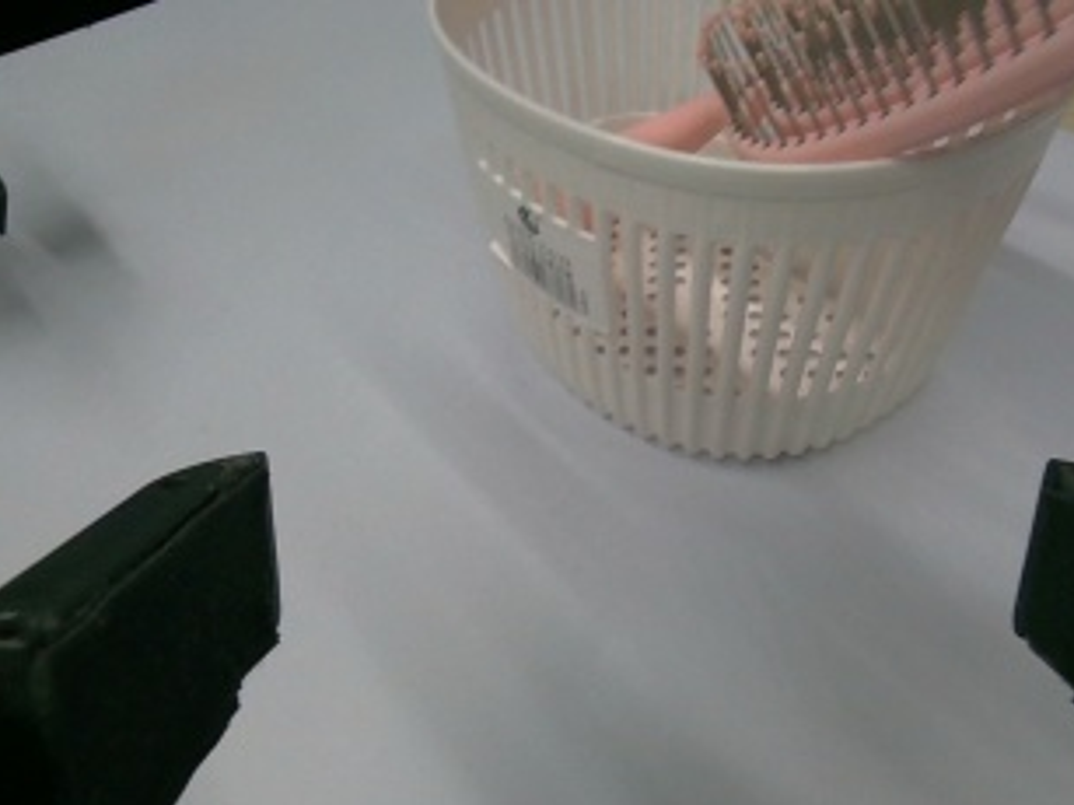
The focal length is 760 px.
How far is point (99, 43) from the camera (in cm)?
43.0
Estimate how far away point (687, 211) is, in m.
0.15
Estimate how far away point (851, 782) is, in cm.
16.5
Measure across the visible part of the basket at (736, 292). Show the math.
True span ≈ 12.8 cm
Edges: (471, 163), (967, 298)
Apparent span = sqrt((967 - 471)^2 + (298 - 163)^2) = 514 px
